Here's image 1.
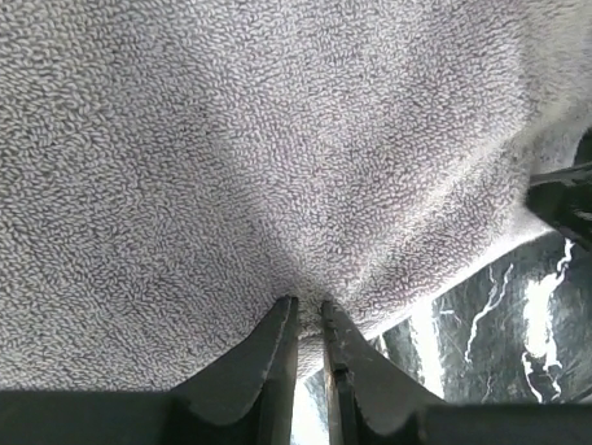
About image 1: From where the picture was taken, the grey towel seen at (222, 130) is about 12.0 cm away.
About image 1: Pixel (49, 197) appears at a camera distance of 11.1 cm.
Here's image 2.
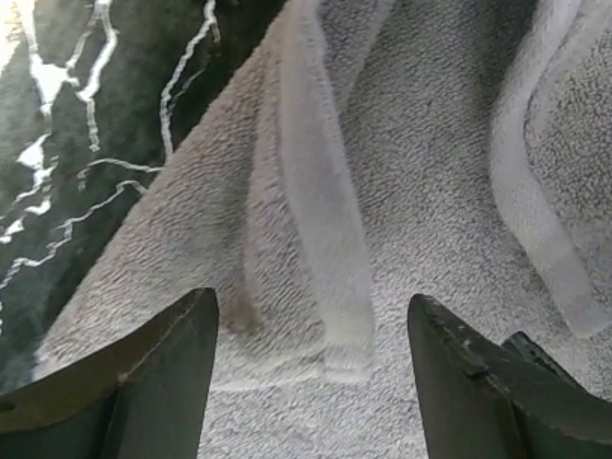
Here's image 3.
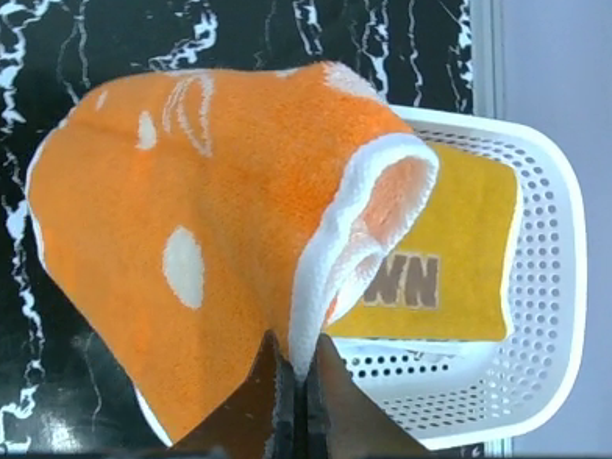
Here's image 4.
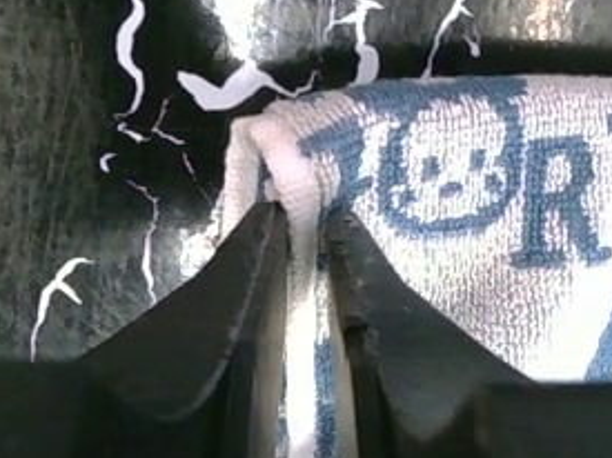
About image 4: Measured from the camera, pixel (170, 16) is 14.8 cm away.
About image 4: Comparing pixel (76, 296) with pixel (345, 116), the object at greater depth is pixel (76, 296).
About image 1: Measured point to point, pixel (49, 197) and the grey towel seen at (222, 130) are 4.0 cm apart.
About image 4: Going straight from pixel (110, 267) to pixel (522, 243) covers 7.6 cm.
